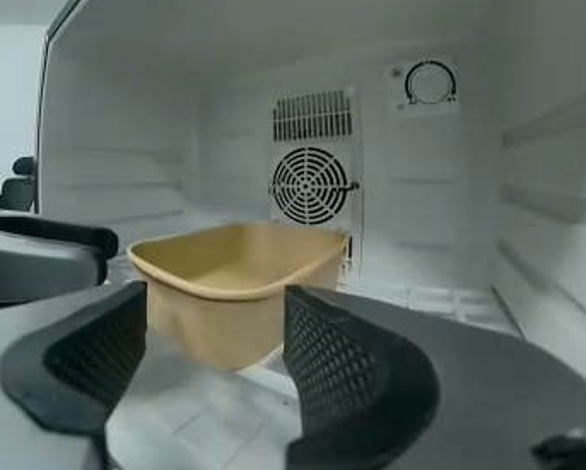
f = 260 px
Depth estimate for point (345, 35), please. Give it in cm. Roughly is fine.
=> 19
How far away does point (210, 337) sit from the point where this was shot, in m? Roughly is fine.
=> 0.12
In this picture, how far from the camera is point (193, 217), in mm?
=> 348
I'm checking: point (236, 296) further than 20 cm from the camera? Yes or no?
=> No.
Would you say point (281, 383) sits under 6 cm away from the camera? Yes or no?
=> No.
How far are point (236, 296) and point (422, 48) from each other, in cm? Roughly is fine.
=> 26
